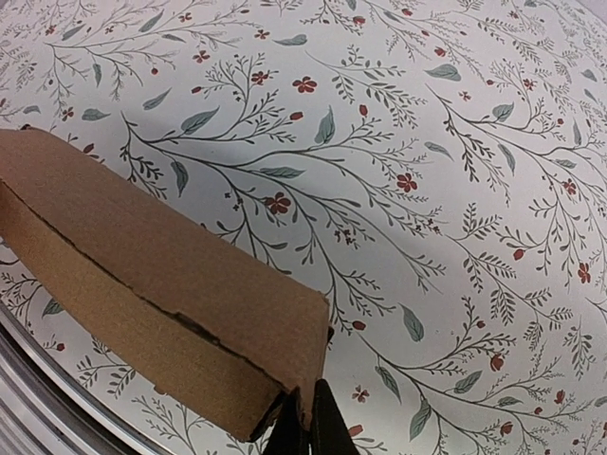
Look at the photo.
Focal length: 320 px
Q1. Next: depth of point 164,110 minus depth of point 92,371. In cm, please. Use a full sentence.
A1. Point 164,110 is more remote from the camera than point 92,371 by 4.5 centimeters.

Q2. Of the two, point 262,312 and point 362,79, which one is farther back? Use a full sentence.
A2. Comparing point 262,312 with point 362,79, the object at greater depth is point 362,79.

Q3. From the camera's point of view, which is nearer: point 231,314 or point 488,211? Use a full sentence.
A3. Comparing how far point 231,314 and point 488,211 are from the camera, the nearer is point 231,314.

